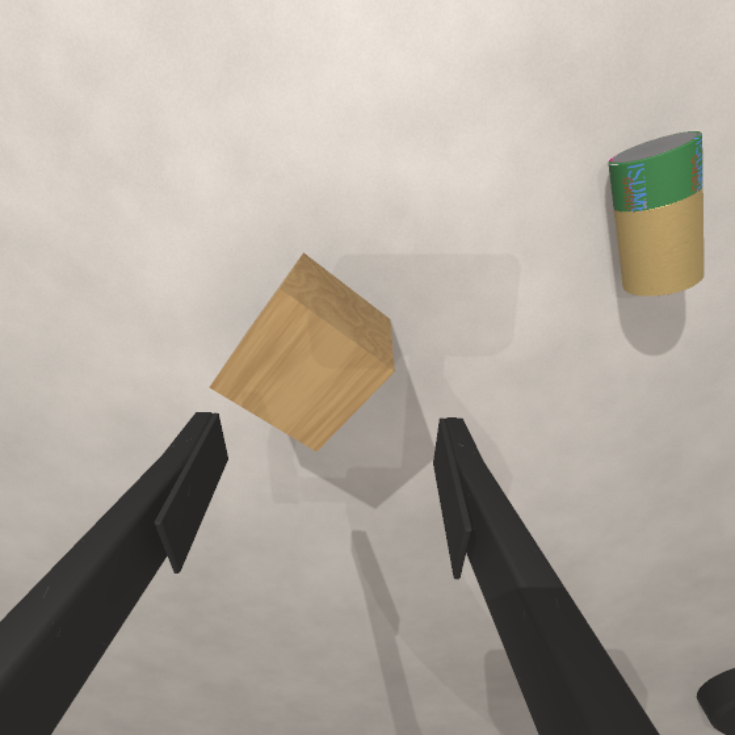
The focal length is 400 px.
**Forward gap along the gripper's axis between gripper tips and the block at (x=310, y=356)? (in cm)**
3.1 cm or so.

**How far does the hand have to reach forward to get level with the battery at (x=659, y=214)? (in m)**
0.055 m or so.

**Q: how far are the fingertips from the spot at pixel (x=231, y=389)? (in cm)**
That's about 5.0 cm.

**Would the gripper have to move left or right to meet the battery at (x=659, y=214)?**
Pretty sure it's right.

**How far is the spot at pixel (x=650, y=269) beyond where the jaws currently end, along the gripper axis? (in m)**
0.056 m or so.

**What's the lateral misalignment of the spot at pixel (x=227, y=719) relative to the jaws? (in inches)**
It's 4.9 in to the left.

